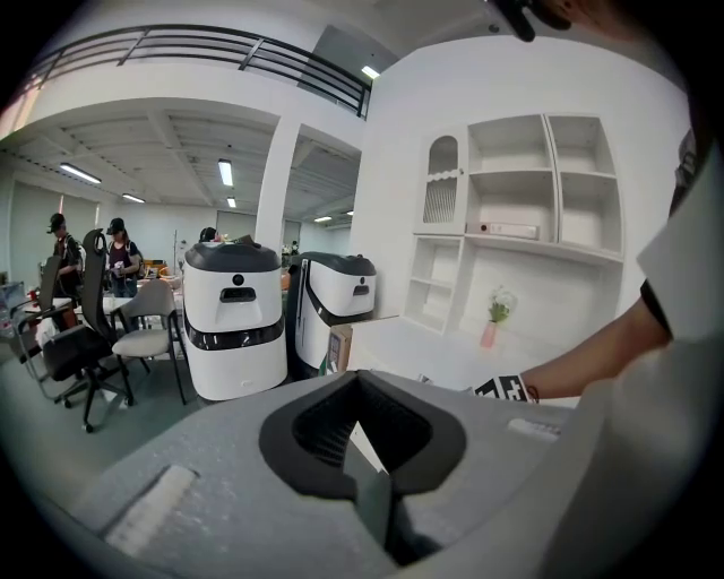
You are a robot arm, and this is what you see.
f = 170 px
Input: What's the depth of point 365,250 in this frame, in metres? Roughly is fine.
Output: Roughly 1.71 metres.
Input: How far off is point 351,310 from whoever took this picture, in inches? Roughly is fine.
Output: Roughly 48 inches.
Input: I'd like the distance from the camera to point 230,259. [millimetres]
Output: Roughly 668 millimetres.
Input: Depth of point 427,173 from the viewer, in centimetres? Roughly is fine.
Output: Roughly 86 centimetres.
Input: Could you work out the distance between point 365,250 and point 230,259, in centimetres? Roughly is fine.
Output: Roughly 125 centimetres.
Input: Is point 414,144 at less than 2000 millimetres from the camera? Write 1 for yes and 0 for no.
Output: 1
